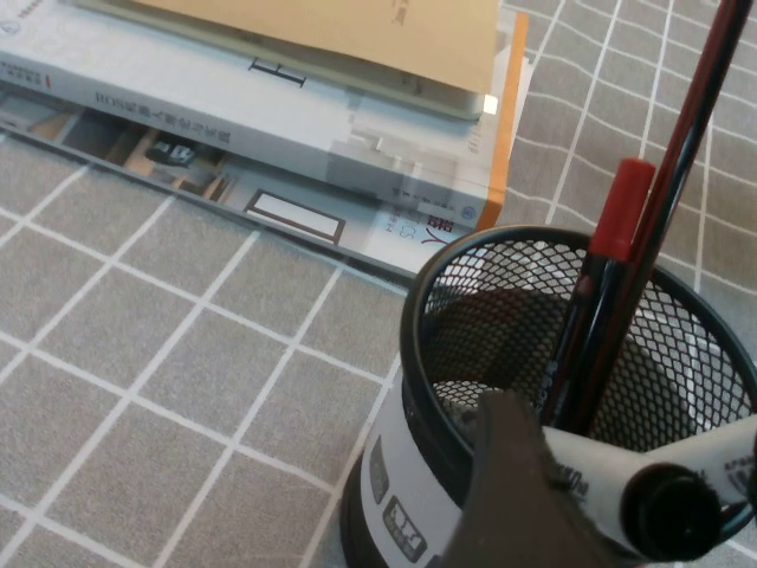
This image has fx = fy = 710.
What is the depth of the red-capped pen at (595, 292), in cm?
17.0
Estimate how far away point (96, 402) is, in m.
0.240
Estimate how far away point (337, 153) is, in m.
0.319
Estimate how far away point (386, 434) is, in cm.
18.8
